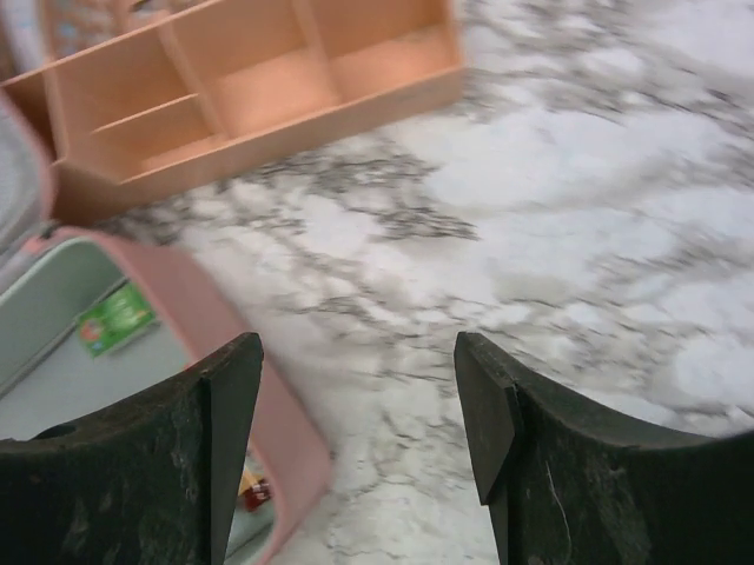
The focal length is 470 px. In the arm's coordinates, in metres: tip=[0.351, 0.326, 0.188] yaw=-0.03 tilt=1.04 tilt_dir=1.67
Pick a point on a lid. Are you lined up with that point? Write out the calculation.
Lid: pixel (27, 191)
Spot straight below the gripper: (416, 346)
Offset right in the picture ≈ -0.209 m
Offset up in the picture ≈ 0.088 m
Picture right, in the arm's axes = (cos(yaw), sin(yaw)) = (cos(-0.03), sin(-0.03)) = (1.000, -0.030)
Picture up, in the arm's axes = (-sin(yaw), cos(yaw)) = (0.030, 1.000)
Move = offset right × picture right + offset up × picture up = -0.209 × (1.000, -0.030) + 0.088 × (0.030, 1.000) = (-0.206, 0.094) m
Goal = tip + move = (0.351, 0.326) + (-0.206, 0.094) = (0.145, 0.420) m
Distance to move = √((-0.206)² + 0.094²) = 0.226 m
Lined up (within 0.02 m)? 0.226 ≥ 0.02, so no
